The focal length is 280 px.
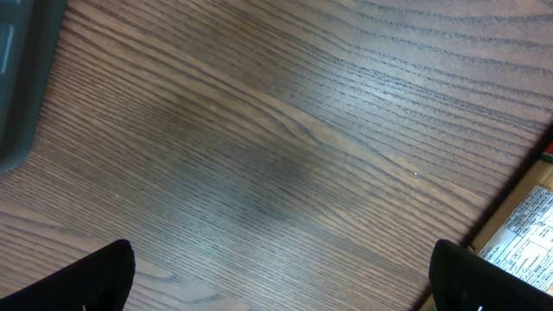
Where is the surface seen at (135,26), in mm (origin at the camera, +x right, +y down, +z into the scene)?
(-92, -84, 179)

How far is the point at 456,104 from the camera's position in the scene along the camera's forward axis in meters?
0.18

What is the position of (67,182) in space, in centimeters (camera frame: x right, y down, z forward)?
(-15.7, 2.0, 20.8)

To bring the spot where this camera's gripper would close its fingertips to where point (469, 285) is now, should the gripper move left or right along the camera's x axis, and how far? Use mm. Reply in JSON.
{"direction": "right", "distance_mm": 49}

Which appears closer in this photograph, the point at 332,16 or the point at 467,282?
the point at 467,282

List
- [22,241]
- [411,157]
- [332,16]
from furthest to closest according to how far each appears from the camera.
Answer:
[22,241], [411,157], [332,16]

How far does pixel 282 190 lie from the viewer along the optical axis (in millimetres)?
204

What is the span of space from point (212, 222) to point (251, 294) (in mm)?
70

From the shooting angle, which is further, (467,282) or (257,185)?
(257,185)

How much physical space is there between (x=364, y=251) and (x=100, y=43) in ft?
0.78

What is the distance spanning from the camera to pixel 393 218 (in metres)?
0.21

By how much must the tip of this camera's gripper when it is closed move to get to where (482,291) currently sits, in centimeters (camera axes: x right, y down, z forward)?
(4.9, -0.2, -3.0)

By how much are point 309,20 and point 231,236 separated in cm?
16.2

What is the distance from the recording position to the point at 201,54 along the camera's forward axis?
0.18 m

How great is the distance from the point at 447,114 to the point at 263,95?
0.405 feet

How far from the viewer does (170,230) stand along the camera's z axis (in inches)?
8.47

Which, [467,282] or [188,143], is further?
[188,143]

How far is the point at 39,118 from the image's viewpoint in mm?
197

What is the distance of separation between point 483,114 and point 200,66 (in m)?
0.19

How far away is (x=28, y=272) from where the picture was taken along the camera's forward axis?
0.756 ft

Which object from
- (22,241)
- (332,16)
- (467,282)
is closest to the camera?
(467,282)

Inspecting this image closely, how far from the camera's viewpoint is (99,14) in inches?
7.01

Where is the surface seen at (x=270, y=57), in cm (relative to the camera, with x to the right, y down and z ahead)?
(-0.4, -6.4, 18.2)

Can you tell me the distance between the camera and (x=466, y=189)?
0.20 metres

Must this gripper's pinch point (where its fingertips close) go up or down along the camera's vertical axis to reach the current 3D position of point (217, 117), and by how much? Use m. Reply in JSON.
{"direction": "up", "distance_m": 0.060}

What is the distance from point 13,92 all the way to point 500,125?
0.32 metres

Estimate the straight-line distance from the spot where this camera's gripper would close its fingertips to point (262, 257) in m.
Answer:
0.13
